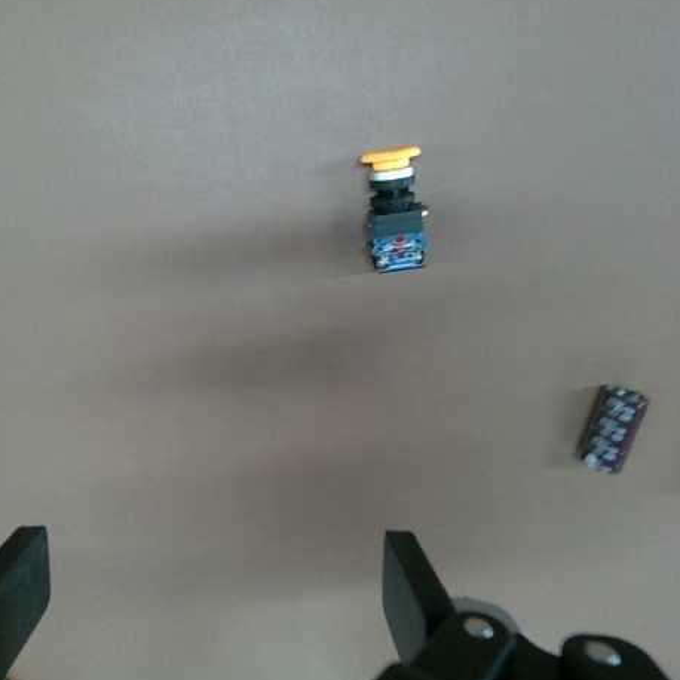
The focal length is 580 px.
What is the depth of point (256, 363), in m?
0.445
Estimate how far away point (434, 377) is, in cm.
44.4
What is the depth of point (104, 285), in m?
0.432
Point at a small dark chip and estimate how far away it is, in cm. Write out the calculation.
Pixel: (612, 429)
Opposite edges: (594, 468), (627, 388)
Apparent size = sqrt((627 - 594)^2 + (468 - 388)^2) = 87 px
Real size ≈ 6.5 cm
Distance from the camera = focal length * real size / apparent size = 580 * 6.5 / 87 = 43.3 cm
